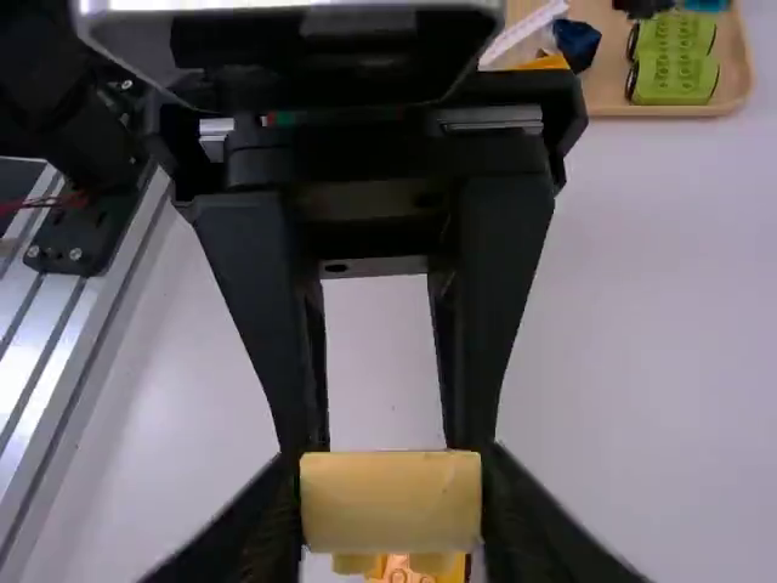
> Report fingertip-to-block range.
1.3 cm
